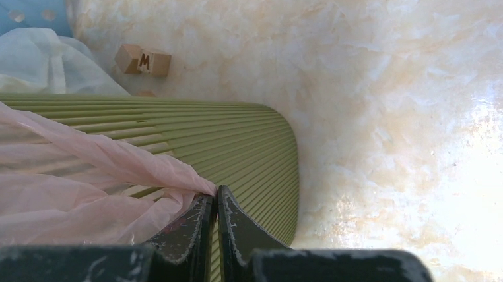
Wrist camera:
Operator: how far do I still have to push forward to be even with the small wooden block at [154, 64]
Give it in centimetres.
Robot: Looks like 25.2 centimetres.
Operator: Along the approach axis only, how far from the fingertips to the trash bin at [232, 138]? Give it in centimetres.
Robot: About 7.4 centimetres.
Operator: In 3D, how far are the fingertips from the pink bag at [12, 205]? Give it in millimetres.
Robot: My estimate: 93 millimetres.
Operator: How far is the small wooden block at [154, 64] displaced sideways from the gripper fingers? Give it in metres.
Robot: Estimate: 0.087 metres left.
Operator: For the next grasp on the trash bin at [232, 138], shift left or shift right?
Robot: The trash bin at [232, 138]? right.
